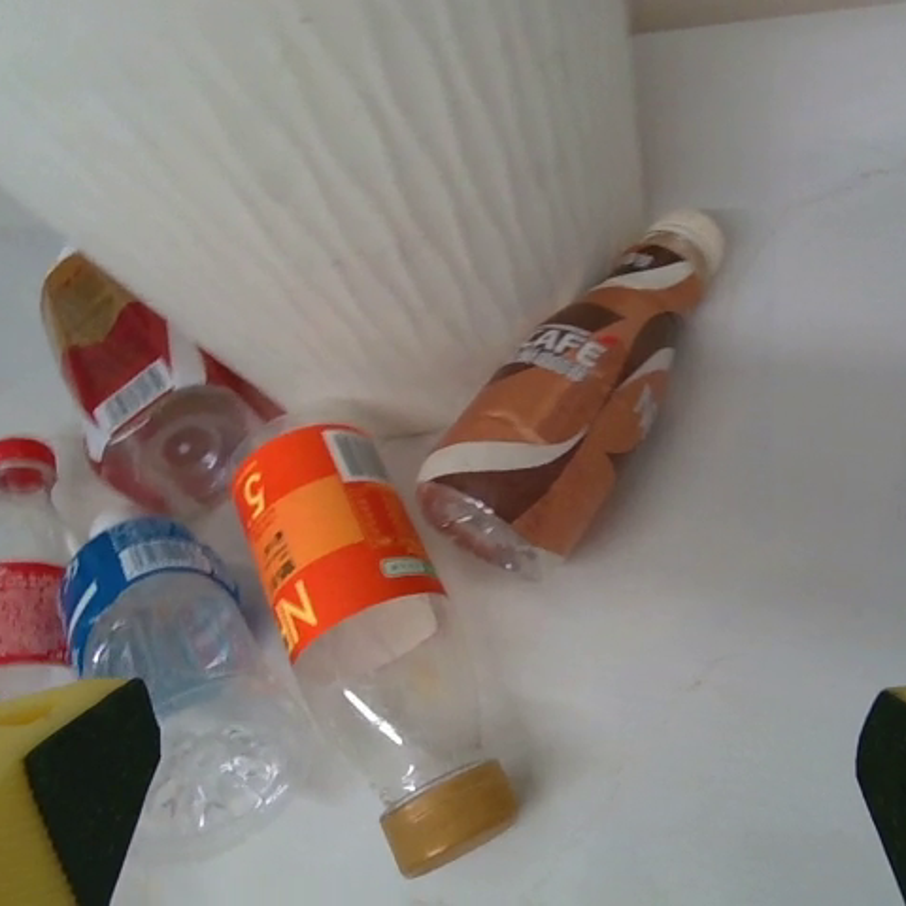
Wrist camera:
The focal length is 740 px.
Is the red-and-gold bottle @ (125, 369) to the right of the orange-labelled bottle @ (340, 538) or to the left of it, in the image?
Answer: left
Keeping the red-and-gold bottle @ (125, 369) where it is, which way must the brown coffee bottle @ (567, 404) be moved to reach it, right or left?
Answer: left
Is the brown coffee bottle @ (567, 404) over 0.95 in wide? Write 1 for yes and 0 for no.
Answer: 1
